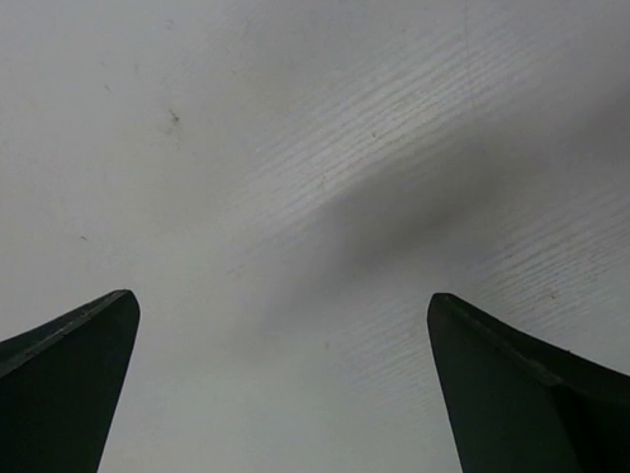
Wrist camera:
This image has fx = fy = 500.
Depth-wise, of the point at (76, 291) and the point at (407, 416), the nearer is the point at (407, 416).
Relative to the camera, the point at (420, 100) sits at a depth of 22.5 centimetres.
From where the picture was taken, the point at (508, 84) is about 21.3 centimetres away.
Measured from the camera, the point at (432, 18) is 21.6 centimetres away.
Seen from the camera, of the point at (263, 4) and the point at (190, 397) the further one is the point at (190, 397).
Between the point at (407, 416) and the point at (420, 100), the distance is 15.8 centimetres.
